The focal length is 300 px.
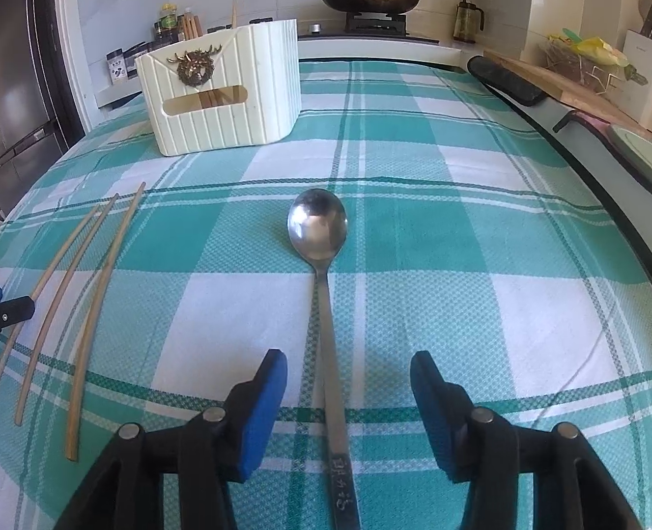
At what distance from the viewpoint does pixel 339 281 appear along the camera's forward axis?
16.4 cm

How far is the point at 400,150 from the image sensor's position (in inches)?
10.38

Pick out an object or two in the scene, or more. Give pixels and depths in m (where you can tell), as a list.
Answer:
- cream ribbed holder box (234, 97): 0.245 m
- steel spoon (318, 226): 0.168 m
- chopsticks (102, 280): 0.172 m
- cutting board (563, 83)
- knife block (647, 63)
- dark fridge (3, 83)

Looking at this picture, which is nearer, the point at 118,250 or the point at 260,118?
the point at 118,250

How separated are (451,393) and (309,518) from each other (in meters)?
0.074

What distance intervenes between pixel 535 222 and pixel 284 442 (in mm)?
223

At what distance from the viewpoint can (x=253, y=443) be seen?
0.221 feet

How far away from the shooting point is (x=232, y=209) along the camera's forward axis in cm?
21.4

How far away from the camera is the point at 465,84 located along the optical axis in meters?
0.472

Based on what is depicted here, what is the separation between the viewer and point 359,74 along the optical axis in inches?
19.15

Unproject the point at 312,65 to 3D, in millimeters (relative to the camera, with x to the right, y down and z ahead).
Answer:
(-38, -443, 562)

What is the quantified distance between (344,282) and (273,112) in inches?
7.72

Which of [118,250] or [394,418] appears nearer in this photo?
[394,418]

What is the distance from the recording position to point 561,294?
0.144 m

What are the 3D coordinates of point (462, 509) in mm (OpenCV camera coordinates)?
(52, 97, 81)

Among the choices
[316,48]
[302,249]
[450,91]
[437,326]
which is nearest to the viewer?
[437,326]

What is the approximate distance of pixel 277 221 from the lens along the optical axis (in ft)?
0.661

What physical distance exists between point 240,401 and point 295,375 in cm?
5.3
